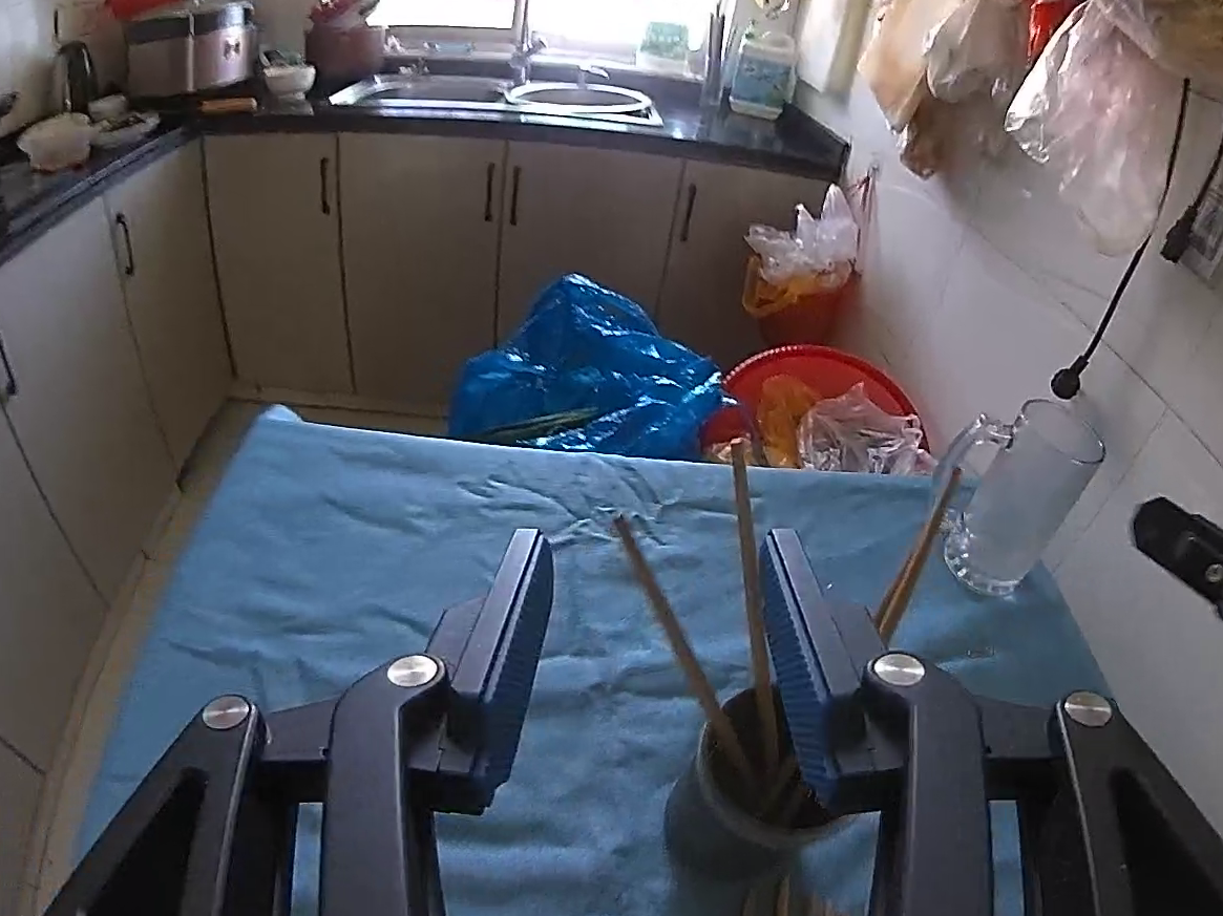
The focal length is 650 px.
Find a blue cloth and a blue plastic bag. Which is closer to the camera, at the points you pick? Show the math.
Blue cloth: at (333, 545), depth ≈ 40.2 cm
Blue plastic bag: at (589, 369), depth ≈ 84.3 cm
Compare the depths: 40.2 < 84.3
Closer to the camera: blue cloth
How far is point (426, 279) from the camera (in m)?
1.369
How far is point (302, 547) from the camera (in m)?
0.394
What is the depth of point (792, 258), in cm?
116.9
